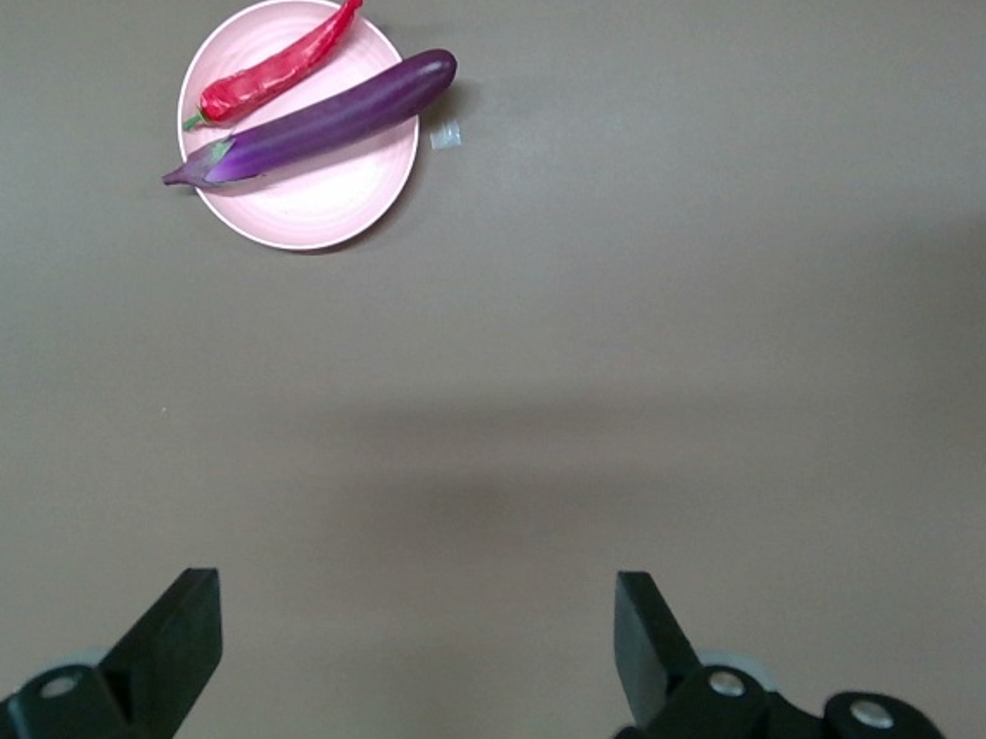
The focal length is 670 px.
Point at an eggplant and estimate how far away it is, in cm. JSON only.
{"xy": [394, 95], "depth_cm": 50.3}
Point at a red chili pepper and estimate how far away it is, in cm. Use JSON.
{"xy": [228, 99], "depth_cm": 52.7}
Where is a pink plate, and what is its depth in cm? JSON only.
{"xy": [316, 202], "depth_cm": 55.9}
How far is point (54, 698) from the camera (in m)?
0.100
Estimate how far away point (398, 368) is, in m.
0.578
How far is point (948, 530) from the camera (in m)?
0.557
